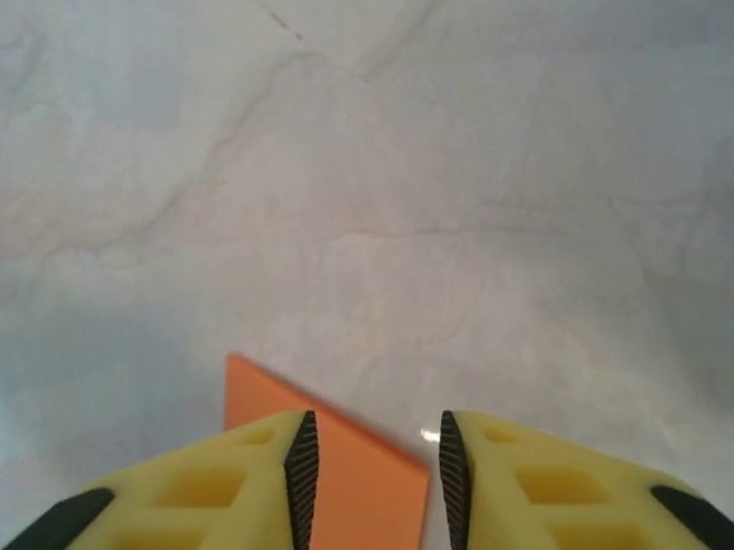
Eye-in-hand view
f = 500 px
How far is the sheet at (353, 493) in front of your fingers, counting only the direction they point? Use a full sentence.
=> The forward offset of the sheet at (353, 493) from the gripper's fingertips along the approach axis is 4.5 centimetres.
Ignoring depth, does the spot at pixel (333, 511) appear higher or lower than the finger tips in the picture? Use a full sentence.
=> In the picture, the spot at pixel (333, 511) appears lower than the finger tips.
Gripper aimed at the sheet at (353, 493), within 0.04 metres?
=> no
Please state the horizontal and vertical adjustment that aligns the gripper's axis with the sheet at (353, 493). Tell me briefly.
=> The gripper should go 0.8 centimetres left and 7.5 centimetres down.
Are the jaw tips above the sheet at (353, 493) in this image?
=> Yes.
